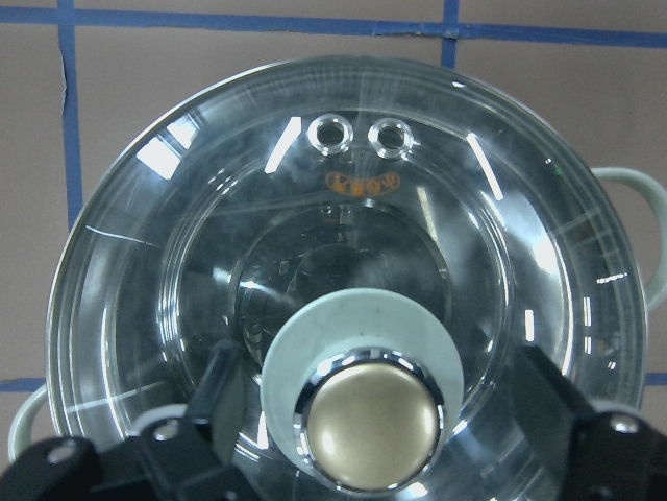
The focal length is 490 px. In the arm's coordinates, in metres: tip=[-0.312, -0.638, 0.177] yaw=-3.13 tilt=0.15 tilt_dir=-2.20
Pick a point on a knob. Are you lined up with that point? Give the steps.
Knob: pixel (376, 420)
Going straight down, the gripper lands at: (377, 367)
Error right in the picture ≈ -0.003 m
Error up in the picture ≈ -0.007 m
Picture right, in the arm's axes = (cos(yaw), sin(yaw)) = (cos(-3.13), sin(-3.13)) = (-1.000, -0.012)
Picture up, in the arm's axes = (-sin(yaw), cos(yaw)) = (0.012, -1.000)
Move = error right × picture right + error up × picture up = -0.003 × (-1.000, -0.012) + (-0.007) × (0.012, -1.000) = (0.003, 0.007) m
Target = tip + move = (-0.312, -0.638) + (0.003, 0.007) = (-0.309, -0.631) m
Length of the move = √(0.003² + 0.007²) = 0.008 m
Lined up (within 0.02 m)? 0.008 < 0.02, so yes
